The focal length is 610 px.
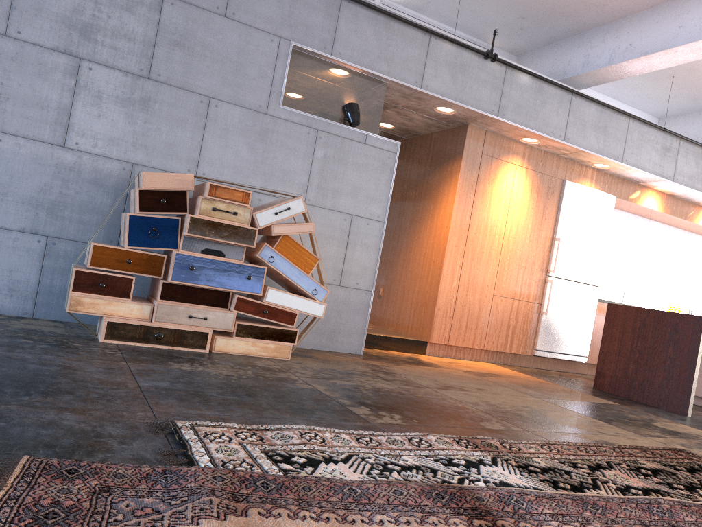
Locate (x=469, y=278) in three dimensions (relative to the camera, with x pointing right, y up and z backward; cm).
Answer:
(109, -2, -718)

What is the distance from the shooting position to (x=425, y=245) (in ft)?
24.2

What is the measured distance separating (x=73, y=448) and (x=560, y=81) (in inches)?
265

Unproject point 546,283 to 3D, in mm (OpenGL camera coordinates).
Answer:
(2164, -89, -7733)

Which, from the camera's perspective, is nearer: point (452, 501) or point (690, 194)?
point (452, 501)

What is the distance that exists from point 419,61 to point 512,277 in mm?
2864

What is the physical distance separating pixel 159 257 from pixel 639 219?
24.5 ft

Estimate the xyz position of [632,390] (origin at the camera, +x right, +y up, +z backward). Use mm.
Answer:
(2655, -1176, -6304)

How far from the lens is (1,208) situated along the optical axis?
4.50m

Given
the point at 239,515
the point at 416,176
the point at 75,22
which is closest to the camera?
the point at 239,515

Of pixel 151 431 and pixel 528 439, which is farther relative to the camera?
pixel 528 439

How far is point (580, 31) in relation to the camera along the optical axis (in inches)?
273

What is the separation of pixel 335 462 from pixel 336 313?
3.54 meters

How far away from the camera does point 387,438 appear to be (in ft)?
9.29

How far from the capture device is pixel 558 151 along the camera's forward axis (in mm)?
7483

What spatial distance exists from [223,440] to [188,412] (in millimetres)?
495

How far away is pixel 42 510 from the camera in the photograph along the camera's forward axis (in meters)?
1.51

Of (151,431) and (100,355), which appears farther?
(100,355)

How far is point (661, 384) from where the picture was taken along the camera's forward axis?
6031 millimetres

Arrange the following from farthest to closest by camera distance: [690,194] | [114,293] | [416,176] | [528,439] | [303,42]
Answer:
[690,194]
[416,176]
[303,42]
[114,293]
[528,439]

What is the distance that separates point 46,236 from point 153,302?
42.9 inches

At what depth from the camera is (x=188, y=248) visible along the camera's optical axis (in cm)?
448

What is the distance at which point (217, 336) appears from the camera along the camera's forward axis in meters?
4.57
